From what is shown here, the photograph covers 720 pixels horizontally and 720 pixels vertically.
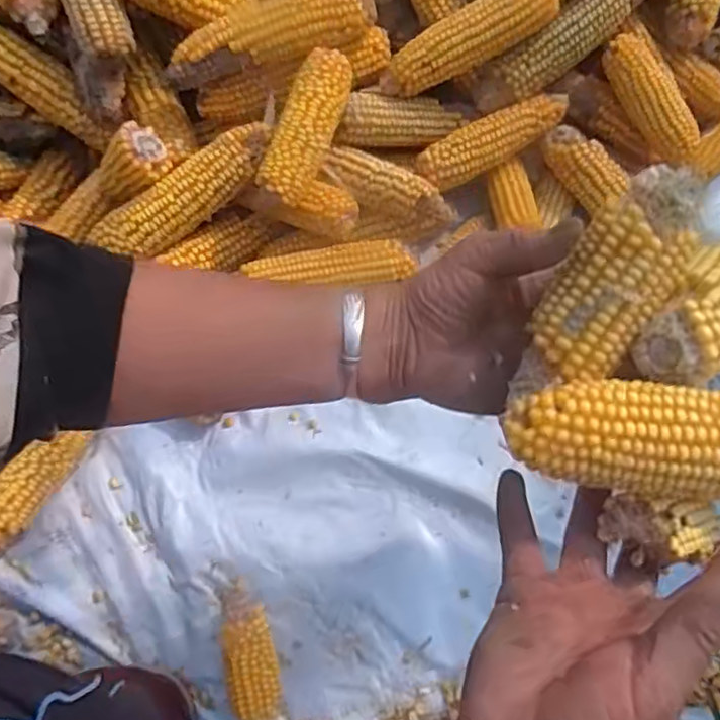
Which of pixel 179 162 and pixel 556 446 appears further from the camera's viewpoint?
pixel 179 162

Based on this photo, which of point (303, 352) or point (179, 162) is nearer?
point (303, 352)

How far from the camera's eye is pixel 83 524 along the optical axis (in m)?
0.677

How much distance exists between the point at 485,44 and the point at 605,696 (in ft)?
1.861

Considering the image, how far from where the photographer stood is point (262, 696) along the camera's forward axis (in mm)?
574

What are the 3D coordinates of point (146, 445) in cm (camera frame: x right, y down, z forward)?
(-21.0, 8.9, 69.1)

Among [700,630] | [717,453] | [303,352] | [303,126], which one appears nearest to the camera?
[700,630]

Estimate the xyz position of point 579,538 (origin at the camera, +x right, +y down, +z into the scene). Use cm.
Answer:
(10.7, 8.7, 30.1)

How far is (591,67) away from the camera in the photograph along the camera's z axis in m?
0.649

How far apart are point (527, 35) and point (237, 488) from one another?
1.703ft

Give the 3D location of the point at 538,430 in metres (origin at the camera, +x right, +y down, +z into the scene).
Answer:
(0.076, 0.030, 0.266)

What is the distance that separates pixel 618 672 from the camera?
22.2 centimetres

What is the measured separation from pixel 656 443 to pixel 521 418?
5.7 cm

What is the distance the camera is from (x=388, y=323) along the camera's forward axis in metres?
0.327

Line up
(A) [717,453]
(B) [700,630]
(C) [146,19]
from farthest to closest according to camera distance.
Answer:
(C) [146,19] > (A) [717,453] > (B) [700,630]

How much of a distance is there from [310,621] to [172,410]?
36.5 cm

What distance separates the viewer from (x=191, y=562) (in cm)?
63.4

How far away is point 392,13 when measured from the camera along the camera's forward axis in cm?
67.1

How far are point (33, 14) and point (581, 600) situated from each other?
0.656m

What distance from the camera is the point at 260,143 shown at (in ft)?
2.009

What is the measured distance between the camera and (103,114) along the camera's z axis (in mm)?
650

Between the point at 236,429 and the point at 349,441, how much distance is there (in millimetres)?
117

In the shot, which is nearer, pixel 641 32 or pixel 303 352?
pixel 303 352
